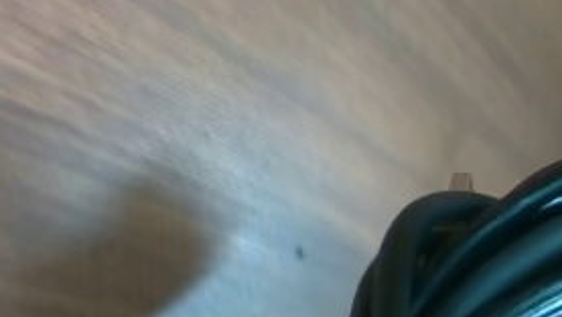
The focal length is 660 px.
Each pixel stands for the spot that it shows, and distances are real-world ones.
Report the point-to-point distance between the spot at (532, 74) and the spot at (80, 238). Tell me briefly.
Looks like 0.336 m.
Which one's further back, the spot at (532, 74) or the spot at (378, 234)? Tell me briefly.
The more distant is the spot at (532, 74).
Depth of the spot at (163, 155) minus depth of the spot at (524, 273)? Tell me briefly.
The spot at (163, 155) is farther by 0.185 m.
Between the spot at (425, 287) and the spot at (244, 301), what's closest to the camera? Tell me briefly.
The closer one is the spot at (425, 287).
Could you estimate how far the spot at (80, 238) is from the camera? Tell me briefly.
0.269 m or so.
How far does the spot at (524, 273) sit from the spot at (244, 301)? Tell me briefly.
Approximately 0.241 m.
